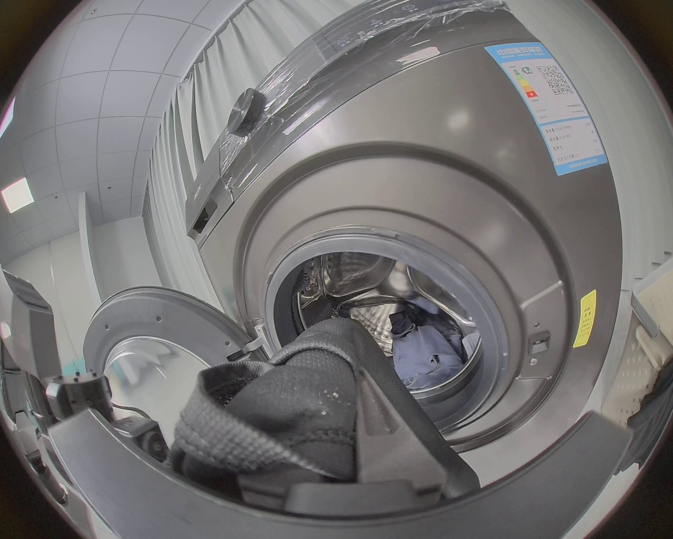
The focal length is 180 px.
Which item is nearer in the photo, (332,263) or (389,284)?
(389,284)

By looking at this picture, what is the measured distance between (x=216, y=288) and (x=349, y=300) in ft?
1.209

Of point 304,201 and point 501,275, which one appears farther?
point 304,201

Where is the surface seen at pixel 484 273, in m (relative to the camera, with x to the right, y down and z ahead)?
(0.115, 0.004, 0.119)

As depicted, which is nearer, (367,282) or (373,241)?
(373,241)

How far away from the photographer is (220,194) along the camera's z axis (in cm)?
22.6

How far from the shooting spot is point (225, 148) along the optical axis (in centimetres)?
19.7

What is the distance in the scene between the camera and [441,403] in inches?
8.30

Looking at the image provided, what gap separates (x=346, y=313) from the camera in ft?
1.933

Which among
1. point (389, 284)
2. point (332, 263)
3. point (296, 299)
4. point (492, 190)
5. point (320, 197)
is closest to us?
point (492, 190)

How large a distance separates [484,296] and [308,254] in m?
0.167

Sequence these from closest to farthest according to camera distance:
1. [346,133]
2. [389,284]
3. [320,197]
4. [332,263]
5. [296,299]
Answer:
1. [346,133]
2. [320,197]
3. [296,299]
4. [389,284]
5. [332,263]

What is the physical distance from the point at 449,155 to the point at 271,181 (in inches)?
6.64

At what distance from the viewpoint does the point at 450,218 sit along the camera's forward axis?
121 mm

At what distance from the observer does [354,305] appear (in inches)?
22.06

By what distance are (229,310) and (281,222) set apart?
24.5 cm

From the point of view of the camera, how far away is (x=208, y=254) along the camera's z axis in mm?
309

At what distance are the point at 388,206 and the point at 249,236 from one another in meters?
0.188

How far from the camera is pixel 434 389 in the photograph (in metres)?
0.247

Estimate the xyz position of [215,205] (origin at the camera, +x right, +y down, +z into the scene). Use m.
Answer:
(-0.192, -0.099, 0.246)

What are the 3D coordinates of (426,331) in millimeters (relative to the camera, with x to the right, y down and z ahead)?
(222, 156, 415)

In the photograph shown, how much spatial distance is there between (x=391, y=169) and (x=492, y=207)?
8.0 cm

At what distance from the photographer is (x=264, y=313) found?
0.276 meters
